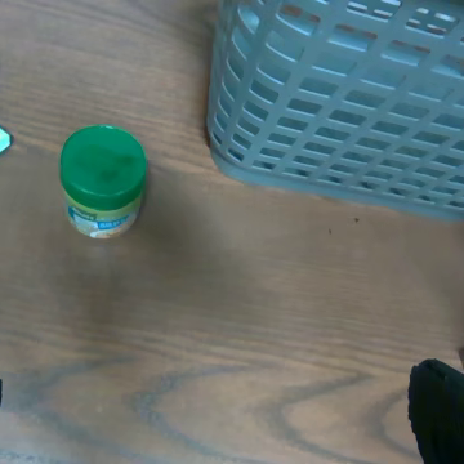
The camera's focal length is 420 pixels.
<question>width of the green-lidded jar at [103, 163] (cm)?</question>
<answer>I'd estimate 6.2 cm.</answer>
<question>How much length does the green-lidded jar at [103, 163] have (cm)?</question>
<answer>Estimated 9.5 cm.</answer>
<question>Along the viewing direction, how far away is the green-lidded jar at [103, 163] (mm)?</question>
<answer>About 320 mm.</answer>
